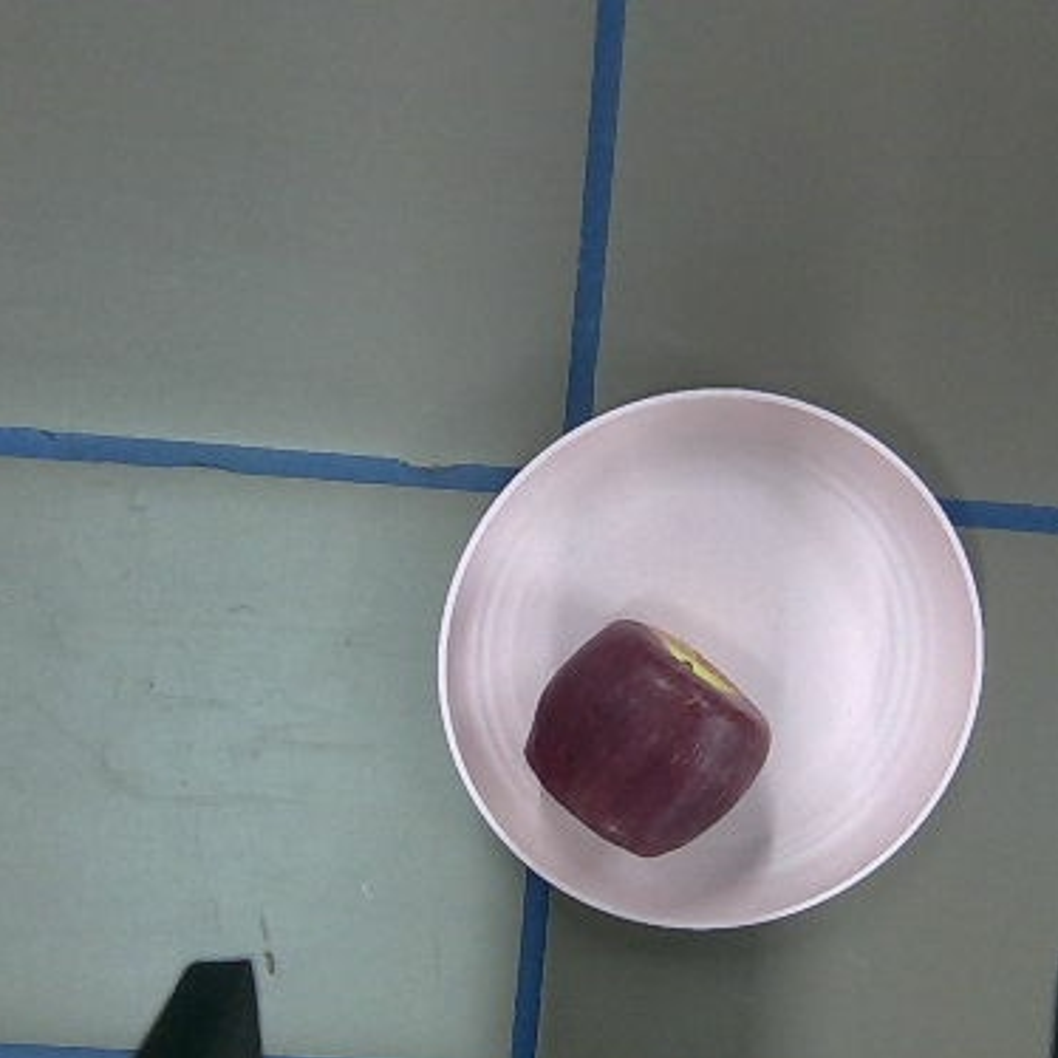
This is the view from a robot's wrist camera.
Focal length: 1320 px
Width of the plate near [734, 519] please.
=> ~7.7in
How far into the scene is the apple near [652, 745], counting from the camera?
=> ~16.7in
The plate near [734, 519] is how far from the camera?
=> ~19.2in
